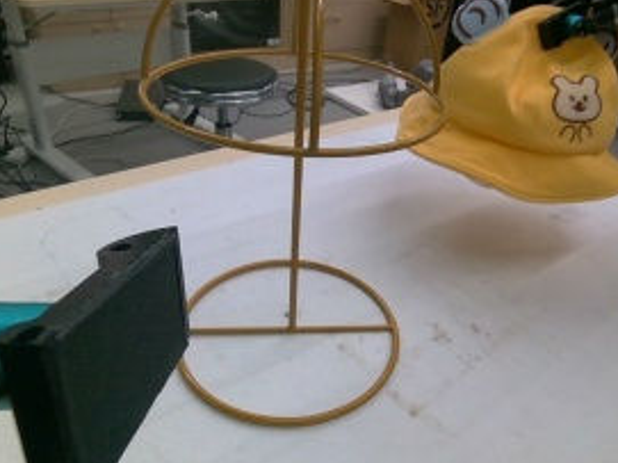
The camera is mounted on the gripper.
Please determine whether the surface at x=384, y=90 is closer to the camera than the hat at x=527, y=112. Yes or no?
no
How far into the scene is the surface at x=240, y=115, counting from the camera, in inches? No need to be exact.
approximately 94 in
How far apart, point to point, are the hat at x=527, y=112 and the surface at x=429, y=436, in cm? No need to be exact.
approximately 25 cm
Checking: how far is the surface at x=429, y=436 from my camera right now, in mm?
approximately 299 mm
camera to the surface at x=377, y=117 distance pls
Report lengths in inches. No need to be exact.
approximately 29 in
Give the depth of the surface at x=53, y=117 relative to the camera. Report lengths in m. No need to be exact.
approximately 2.23 m
